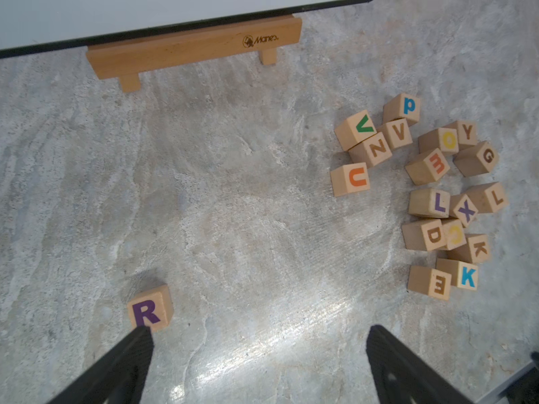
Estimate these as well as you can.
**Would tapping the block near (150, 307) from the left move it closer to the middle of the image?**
yes

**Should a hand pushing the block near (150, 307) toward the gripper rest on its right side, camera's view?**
no

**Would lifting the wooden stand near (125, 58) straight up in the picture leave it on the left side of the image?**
yes

